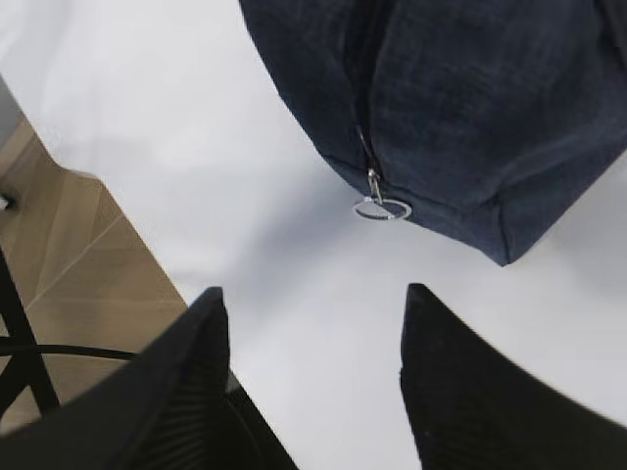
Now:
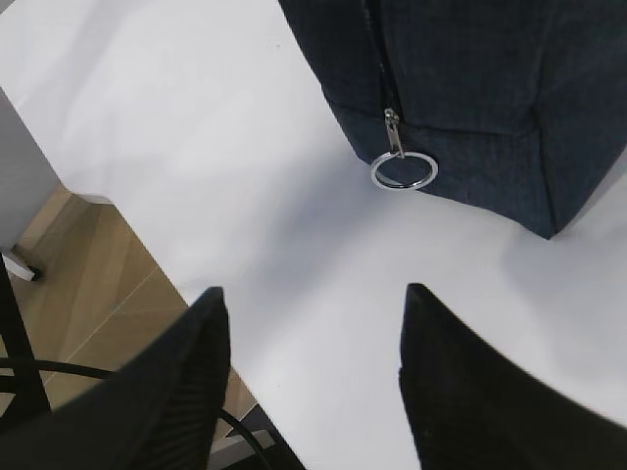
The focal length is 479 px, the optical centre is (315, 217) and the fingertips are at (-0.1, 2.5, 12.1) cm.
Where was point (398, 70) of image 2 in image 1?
[380, 154]
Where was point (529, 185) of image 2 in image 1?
[488, 238]
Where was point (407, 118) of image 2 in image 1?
[386, 180]
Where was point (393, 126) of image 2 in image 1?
[374, 181]
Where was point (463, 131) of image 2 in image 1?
[434, 201]
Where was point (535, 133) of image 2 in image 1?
[496, 206]
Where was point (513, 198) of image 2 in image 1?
[475, 240]
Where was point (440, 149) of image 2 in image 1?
[414, 203]
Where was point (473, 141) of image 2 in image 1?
[442, 207]
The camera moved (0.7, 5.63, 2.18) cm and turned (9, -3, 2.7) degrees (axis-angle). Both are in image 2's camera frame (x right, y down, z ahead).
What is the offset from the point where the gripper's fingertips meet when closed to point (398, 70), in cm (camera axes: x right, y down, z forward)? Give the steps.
Same point in image 1: (380, 154)
Lens distortion: small
With the camera's turn undone = (380, 154) rotated by (-9, 3, -2.7) degrees = (404, 226)
Shift in y = 226 - 70 = 156 px
Pixels from centre = 226 - 217 = 9 px
Depth = (focal length * move down - pixels from centre * move ahead) / shift = (479 * 5.63 - 9 * 2.18) / 156 = (2696.77 - 19.62) / 156 = 2677.15 / 156 = 17.2 cm
Right of the camera = (x - centre x) * depth / focal length = (398 - 315) * 17.2 / 479 = 3.0 cm
Down from the camera = (y - centre y) * depth / focal length = (70 - 217) * 17.2 / 479 = -5.3 cm
From the fingertips = (right, down, depth) - fingertips = (3.0, -5.3, 17.2) - (-0.1, 2.5, 12.1) = (3.1, -7.8, 5.1) cm
Would the fingertips close on that exact spot? no
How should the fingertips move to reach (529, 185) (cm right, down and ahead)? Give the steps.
Same point in image 1: (488, 238)
Lens distortion: small
With the camera's turn undone = (488, 238) rotated by (-9, 3, -2.7) degrees = (523, 307)
Shift in y = 307 - 185 = 122 px
Pixels from centre = 307 - 217 = 90 px
Depth = (focal length * move down - pixels from centre * move ahead) / shift = (479 * 5.63 - 90 * 2.18) / 122 = (2696.77 - 196.2) / 122 = 2500.57 / 122 = 20.5 cm
Right of the camera = (x - centre x) * depth / focal length = (529 - 315) * 20.5 / 479 = 9.2 cm
Down from the camera = (y - centre y) * depth / focal length = (185 - 217) * 20.5 / 479 = -1.4 cm
From the fingertips = (right, down, depth) - fingertips = (9.2, -1.4, 20.5) - (-0.1, 2.5, 12.1) = (9.3, -3.9, 8.4) cm
Would the fingertips close on that exact spot? no
